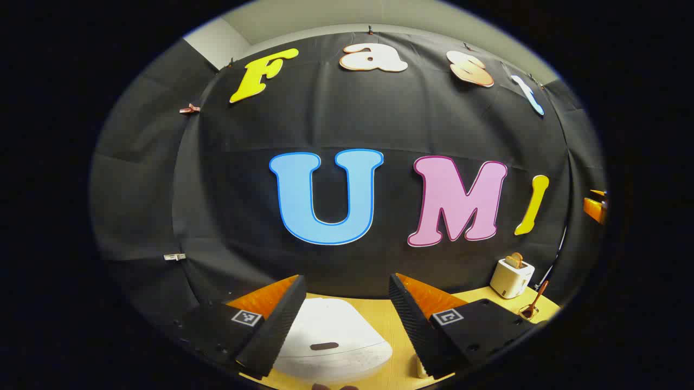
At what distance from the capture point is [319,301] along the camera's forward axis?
409mm

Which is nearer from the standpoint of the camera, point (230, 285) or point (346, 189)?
point (346, 189)

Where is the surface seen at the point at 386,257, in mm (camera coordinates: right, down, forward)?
(129, 211, 522)

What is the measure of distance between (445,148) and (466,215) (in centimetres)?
24.4

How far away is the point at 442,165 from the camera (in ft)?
1.428

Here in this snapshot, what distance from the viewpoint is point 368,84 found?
0.424 m

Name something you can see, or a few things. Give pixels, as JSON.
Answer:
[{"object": "toaster", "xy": [511, 276]}, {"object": "white rice cooker", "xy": [331, 341]}]

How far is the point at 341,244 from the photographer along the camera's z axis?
1.713 feet

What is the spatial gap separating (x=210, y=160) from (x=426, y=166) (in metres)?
0.775

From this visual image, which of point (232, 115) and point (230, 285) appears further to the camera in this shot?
point (230, 285)

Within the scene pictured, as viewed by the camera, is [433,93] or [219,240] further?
[219,240]

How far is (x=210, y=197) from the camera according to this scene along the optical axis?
21.26 inches

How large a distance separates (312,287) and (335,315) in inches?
10.07

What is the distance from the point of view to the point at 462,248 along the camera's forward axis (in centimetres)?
48.2

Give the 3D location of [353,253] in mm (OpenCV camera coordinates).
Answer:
(22, 193, 529)

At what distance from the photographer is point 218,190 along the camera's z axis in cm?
53.7

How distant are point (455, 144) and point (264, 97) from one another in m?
0.657

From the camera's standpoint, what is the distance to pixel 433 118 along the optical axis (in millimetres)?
418
